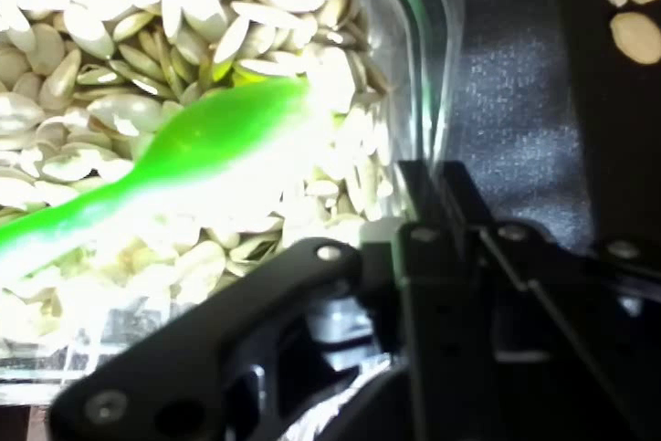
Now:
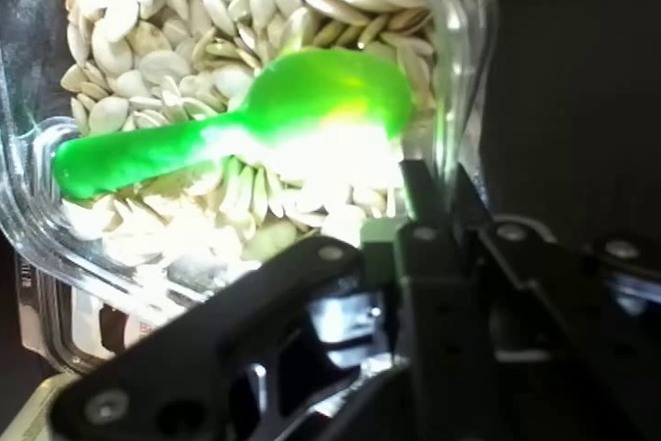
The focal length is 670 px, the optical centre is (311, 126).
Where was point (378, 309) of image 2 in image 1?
moved
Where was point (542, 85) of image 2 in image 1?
out of view
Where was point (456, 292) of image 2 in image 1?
on the gripper
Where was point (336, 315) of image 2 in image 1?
moved
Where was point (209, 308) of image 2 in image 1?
on the gripper
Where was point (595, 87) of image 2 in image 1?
out of view
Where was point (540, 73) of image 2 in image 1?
out of view
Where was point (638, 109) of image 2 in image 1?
out of view
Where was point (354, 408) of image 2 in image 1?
on the gripper
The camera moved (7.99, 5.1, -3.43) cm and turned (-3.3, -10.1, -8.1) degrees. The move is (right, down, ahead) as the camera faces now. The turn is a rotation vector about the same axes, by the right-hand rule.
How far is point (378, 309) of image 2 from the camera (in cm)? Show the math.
Same point in image 1: it moved, so can't triangulate
Estimated depth ≈ 12.3 cm
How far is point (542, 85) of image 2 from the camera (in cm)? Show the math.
Same point in image 1: out of view, so can't triangulate
Estimated depth ≈ 25.7 cm
